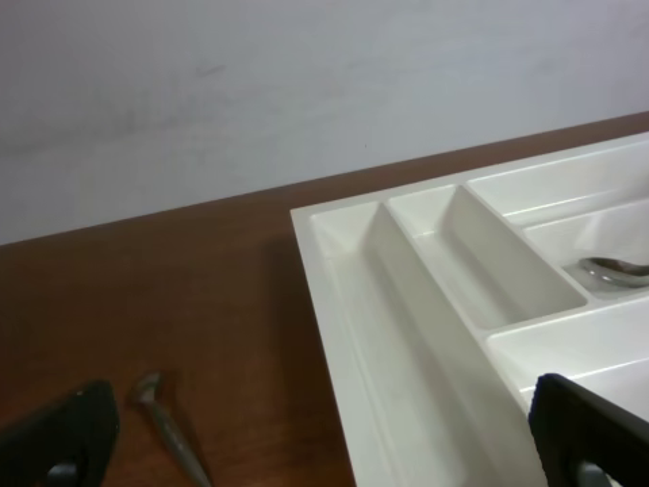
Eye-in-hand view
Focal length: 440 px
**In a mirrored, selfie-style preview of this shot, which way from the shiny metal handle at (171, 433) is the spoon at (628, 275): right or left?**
left

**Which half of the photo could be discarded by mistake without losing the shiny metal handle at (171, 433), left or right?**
right

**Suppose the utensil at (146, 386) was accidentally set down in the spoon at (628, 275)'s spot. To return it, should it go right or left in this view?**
left

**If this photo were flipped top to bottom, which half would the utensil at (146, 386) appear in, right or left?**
left

